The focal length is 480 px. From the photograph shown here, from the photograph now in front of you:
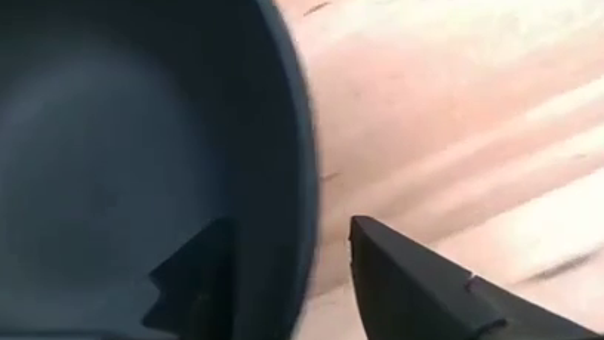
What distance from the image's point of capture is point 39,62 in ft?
0.431

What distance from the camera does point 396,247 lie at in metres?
0.089

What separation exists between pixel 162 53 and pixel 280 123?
2.17 inches

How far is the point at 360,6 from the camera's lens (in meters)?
0.154

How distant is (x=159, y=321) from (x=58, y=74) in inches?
4.05

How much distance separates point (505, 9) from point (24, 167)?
0.154 meters

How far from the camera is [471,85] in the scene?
15.2 cm

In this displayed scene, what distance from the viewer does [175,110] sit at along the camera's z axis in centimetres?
13.5

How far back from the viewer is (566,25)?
0.498 ft

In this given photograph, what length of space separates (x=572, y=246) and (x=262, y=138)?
0.102 m

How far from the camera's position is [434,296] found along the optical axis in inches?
2.77

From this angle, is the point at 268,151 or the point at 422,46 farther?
the point at 422,46

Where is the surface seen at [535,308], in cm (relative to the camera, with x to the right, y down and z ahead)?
(3.1, 1.9, 6.8)

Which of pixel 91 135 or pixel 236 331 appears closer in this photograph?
pixel 236 331

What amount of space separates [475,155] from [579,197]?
32mm

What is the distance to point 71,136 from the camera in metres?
0.138

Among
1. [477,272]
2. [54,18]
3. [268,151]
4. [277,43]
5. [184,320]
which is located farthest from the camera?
[477,272]

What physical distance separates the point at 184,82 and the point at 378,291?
77mm

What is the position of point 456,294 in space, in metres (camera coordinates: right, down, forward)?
(0.022, 0.018, 0.071)

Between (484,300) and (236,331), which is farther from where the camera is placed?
(236,331)

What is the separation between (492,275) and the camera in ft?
0.492

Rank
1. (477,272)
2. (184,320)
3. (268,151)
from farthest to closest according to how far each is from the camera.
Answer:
1. (477,272)
2. (268,151)
3. (184,320)

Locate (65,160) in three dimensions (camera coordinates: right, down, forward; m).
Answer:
(-0.071, -0.003, 0.138)
